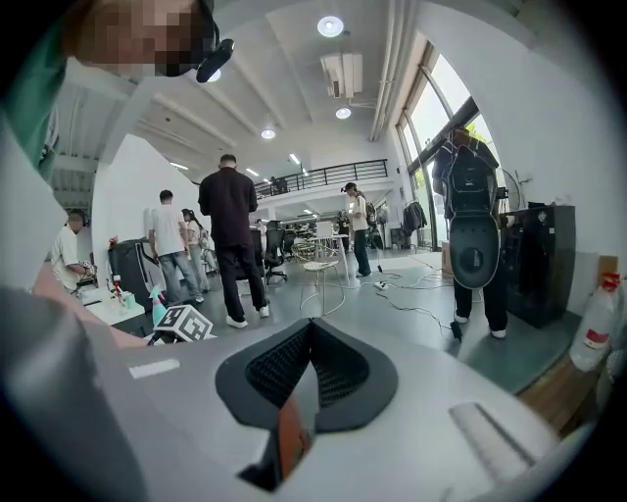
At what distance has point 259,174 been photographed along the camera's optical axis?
607.4 centimetres

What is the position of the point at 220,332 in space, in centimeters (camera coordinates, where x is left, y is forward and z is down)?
(87.7, 118.1, 83.5)

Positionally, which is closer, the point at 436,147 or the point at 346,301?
the point at 346,301

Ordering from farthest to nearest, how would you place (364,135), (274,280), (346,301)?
(364,135) → (274,280) → (346,301)

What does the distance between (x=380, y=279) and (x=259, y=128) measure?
23.411 ft

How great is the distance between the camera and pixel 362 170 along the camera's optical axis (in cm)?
521.3

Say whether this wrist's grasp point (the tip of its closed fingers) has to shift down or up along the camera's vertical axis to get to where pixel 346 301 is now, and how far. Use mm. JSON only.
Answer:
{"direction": "down", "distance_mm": 578}

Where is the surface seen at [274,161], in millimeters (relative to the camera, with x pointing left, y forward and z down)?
(1599, 5795, -3678)

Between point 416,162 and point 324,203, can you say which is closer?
point 416,162

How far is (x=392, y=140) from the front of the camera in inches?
162.68

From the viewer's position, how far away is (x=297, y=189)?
587.3 cm

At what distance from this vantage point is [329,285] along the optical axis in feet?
7.256

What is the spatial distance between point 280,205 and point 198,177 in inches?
194.33

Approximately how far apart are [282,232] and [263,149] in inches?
202.30

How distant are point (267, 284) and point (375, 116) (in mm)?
6032

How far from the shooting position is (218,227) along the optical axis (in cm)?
122.3

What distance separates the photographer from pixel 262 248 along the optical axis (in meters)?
2.136

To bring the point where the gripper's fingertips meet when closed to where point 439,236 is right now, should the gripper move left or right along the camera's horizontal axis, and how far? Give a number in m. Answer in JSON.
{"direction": "right", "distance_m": 3.307}

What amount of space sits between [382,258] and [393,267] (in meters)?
0.875

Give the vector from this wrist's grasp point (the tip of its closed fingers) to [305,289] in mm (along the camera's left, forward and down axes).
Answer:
(94, 2072, 599)

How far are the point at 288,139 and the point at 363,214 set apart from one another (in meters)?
5.328

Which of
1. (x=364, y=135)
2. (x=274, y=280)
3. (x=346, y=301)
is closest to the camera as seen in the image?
(x=346, y=301)

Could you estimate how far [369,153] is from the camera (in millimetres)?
5072

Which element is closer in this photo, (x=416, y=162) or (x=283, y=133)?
(x=416, y=162)

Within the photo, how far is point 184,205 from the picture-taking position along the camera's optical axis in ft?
10.525

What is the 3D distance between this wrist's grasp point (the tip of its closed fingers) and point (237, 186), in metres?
1.475

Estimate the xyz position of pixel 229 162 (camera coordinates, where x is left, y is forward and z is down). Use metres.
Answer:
(0.846, 1.295, -0.868)
